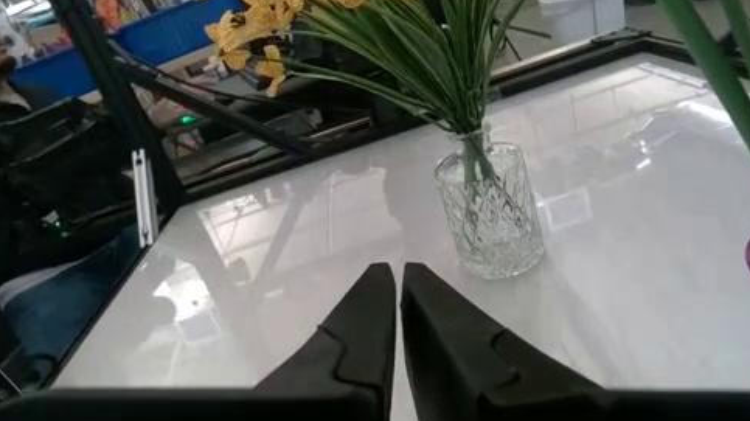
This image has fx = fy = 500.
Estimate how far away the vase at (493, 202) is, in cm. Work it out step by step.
Real span ≈ 6.2 cm
Opposite edges: (446, 215), (531, 193)
Span in the image = √((531 - 446)² + (215 - 193)²) = 88 px
Distance from the camera = focal length × real span / span in the image = 500 × 6.2 / 88 = 35.2 cm
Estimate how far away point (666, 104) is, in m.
0.539
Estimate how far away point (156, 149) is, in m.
0.750
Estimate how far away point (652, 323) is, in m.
0.291
